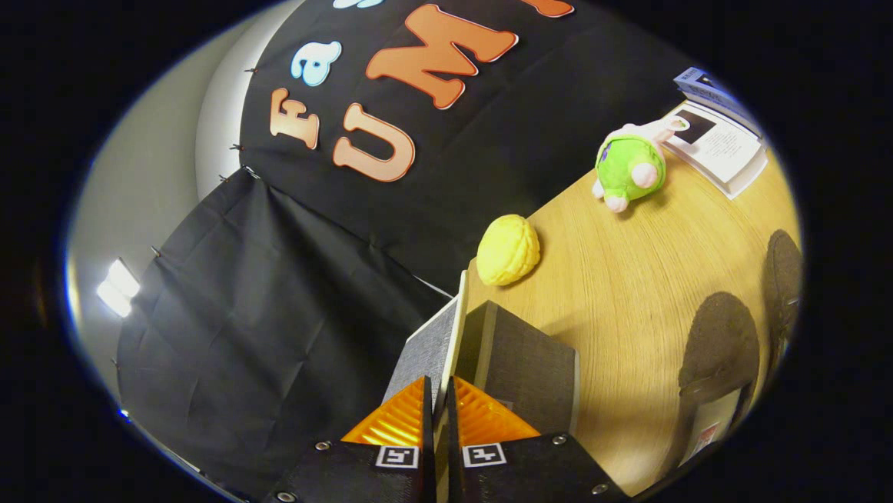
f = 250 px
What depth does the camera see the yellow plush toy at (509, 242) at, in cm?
About 47.2 cm.

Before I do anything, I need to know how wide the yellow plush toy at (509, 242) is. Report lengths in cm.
About 12.6 cm.

